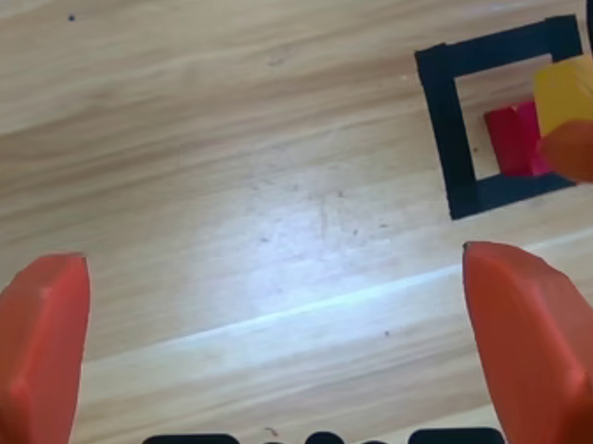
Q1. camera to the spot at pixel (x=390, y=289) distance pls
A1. 0.425m

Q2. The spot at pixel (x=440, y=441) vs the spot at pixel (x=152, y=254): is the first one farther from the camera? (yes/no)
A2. no

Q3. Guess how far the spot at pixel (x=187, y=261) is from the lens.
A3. 0.403m

